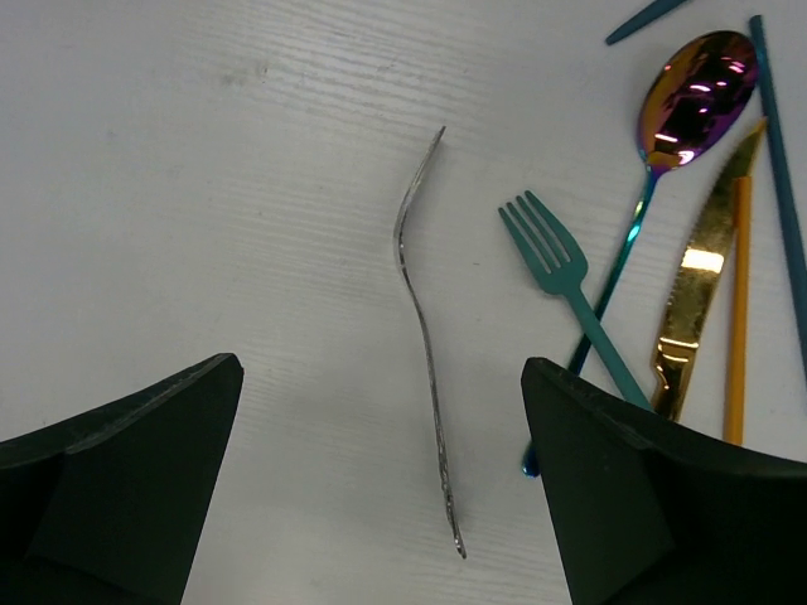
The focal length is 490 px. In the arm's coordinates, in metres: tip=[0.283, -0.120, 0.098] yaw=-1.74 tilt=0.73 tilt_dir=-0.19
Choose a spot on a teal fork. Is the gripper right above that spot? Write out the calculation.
Teal fork: at (550, 251)
Going straight down, the gripper lands at: (385, 319)
Offset right in the picture ~ 0.073 m
Offset up in the picture ~ 0.033 m
Picture right, in the arm's axes = (cos(yaw), sin(yaw)) = (cos(-1.74), sin(-1.74)) = (-0.168, -0.986)
Picture up, in the arm's axes = (-sin(yaw), cos(yaw)) = (0.986, -0.168)
Move = offset right * picture right + offset up * picture up = 0.073 * (-0.168, -0.986) + 0.033 * (0.986, -0.168) = (0.020, -0.078) m
Target = tip + move = (0.283, -0.120) + (0.020, -0.078) = (0.303, -0.198) m
Length of the move = sqrt(0.020**2 + (-0.078)**2) = 0.081 m
Lined up (within 0.02 m)? 0.081 >= 0.02, so no
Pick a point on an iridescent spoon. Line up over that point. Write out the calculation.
Iridescent spoon: at (701, 91)
Going straight down, the gripper lands at: (385, 319)
Offset right in the picture ~ 0.124 m
Offset up in the picture ~ 0.095 m
Picture right, in the arm's axes = (cos(yaw), sin(yaw)) = (cos(-1.74), sin(-1.74)) = (-0.168, -0.986)
Picture up, in the arm's axes = (-sin(yaw), cos(yaw)) = (0.986, -0.168)
Move = offset right * picture right + offset up * picture up = 0.124 * (-0.168, -0.986) + 0.095 * (0.986, -0.168) = (0.073, -0.138) m
Target = tip + move = (0.283, -0.120) + (0.073, -0.138) = (0.356, -0.258) m
Length of the move = sqrt(0.073**2 + (-0.138)**2) = 0.156 m
Lined up before moving (within 0.02 m)? 0.156 >= 0.02, so no
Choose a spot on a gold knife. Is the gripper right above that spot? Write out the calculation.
Gold knife: at (710, 240)
Going straight down, the gripper lands at: (385, 319)
Offset right in the picture ~ 0.147 m
Offset up in the picture ~ 0.038 m
Picture right, in the arm's axes = (cos(yaw), sin(yaw)) = (cos(-1.74), sin(-1.74)) = (-0.168, -0.986)
Picture up, in the arm's axes = (-sin(yaw), cos(yaw)) = (0.986, -0.168)
Move = offset right * picture right + offset up * picture up = 0.147 * (-0.168, -0.986) + 0.038 * (0.986, -0.168) = (0.013, -0.151) m
Target = tip + move = (0.283, -0.120) + (0.013, -0.151) = (0.296, -0.271) m
Length of the move = sqrt(0.013**2 + (-0.151)**2) = 0.152 m
Lined up (within 0.02 m)? 0.152 >= 0.02, so no
